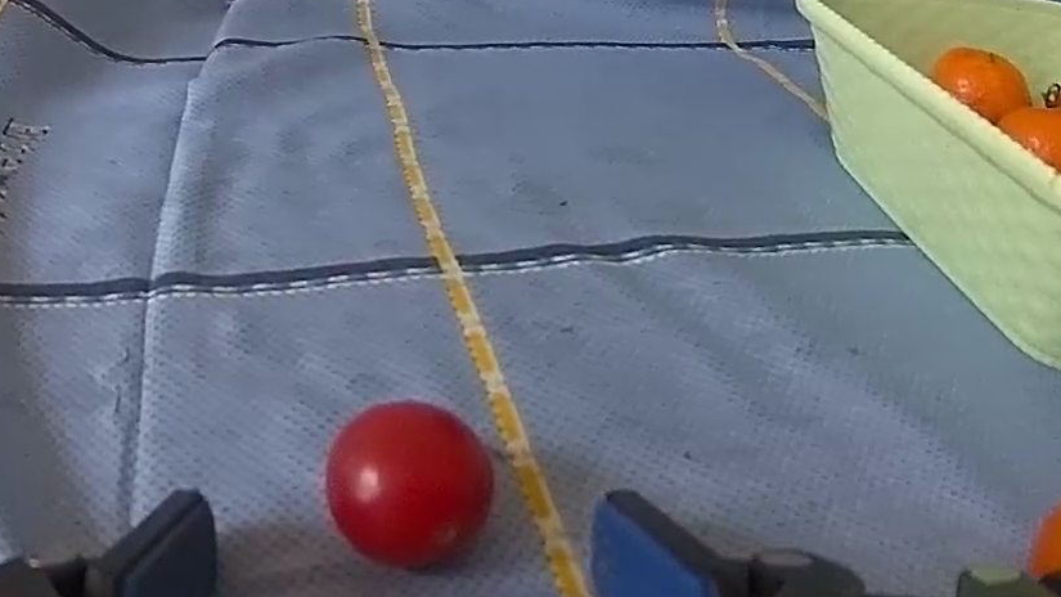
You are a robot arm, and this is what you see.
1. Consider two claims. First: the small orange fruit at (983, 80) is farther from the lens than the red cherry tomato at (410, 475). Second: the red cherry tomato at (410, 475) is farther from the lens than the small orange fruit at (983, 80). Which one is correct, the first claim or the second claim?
The first claim
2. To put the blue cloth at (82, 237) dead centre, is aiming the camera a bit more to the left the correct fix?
Yes
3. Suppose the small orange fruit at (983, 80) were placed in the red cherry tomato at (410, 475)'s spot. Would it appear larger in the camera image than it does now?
Yes
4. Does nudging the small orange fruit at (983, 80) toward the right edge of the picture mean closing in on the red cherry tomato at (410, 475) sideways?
No
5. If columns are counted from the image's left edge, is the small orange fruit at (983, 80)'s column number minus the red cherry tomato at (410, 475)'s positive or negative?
Positive
